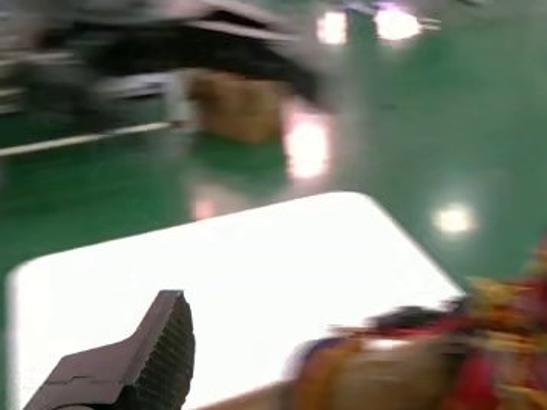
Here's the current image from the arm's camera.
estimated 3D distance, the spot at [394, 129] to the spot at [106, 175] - 1.20 metres
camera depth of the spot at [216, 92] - 2.88 metres
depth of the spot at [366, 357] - 0.40 metres
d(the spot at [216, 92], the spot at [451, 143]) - 0.99 metres
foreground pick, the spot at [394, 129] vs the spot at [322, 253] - the spot at [322, 253]
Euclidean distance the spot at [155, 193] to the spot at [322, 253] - 1.67 metres
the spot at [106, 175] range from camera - 2.73 metres
